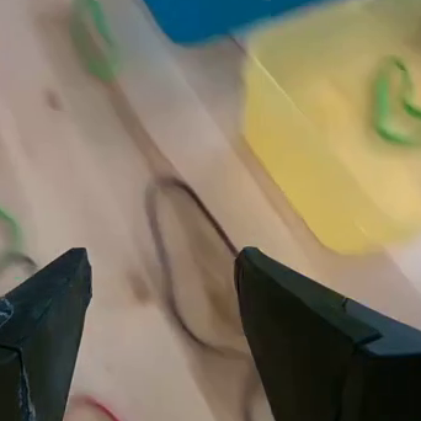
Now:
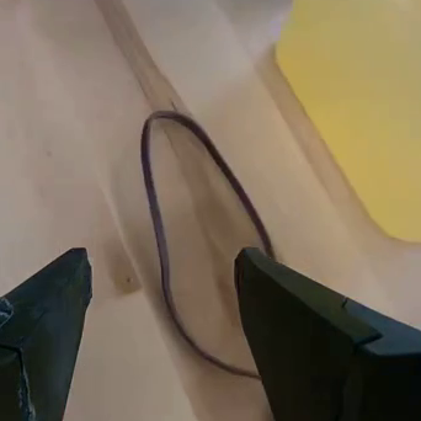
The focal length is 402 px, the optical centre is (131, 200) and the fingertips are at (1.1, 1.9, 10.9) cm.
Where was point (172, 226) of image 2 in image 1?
[172, 255]
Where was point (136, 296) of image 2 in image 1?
[149, 303]
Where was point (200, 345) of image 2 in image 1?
[196, 335]
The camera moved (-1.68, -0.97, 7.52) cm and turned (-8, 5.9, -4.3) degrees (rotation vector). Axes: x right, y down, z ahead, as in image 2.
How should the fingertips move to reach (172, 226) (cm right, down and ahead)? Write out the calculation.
Match in image 1: (172, 255)
Lens distortion: small
Without the rotation = (172, 255) rotated by (8, -5.9, 4.3) degrees = (128, 200)
Parallax in x = 128 - 172 = -44 px
Pixels from centre = 128 - 131 = -3 px
Depth = (focal length * move right - pixels from centre * move ahead) / parallax = (402 * (-1.68) - (-3) * 7.52) / (-44) = (-675.36 - (-22.56)) / (-44) = -652.8 / (-44) = 14.8 cm
Right of the camera = (x - centre x) * depth / focal length = (172 - 131) * 14.8 / 402 = 1.5 cm
Down from the camera = (y - centre y) * depth / focal length = (226 - 200) * 14.8 / 402 = 1.0 cm
From the fingertips = (right, down, depth) - fingertips = (1.5, 1.0, 14.8) - (1.1, 1.9, 10.9) = (0.4, -0.9, 3.9) cm
Between the fingers? no
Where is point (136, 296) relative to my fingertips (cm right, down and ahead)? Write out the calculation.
Match in image 1: (149, 303)
Lens distortion: small
Without the rotation = (149, 303) rotated by (8, -5.9, 4.3) degrees = (102, 244)
Parallax in y = 244 - 296 = -52 px
Pixels from centre = 244 - 200 = 44 px
Depth = (focal length * move down - pixels from centre * move ahead) / parallax = (402 * (-0.97) - 44 * 7.52) / (-52) = (-389.94 - 330.88) / (-52) = -720.82 / (-52) = 13.9 cm
Right of the camera = (x - centre x) * depth / focal length = (136 - 131) * 13.9 / 402 = 0.2 cm
Down from the camera = (y - centre y) * depth / focal length = (296 - 200) * 13.9 / 402 = 3.3 cm
From the fingertips = (right, down, depth) - fingertips = (0.2, 3.3, 13.9) - (1.1, 1.9, 10.9) = (-0.9, 1.4, 3.0) cm
Between the fingers? no
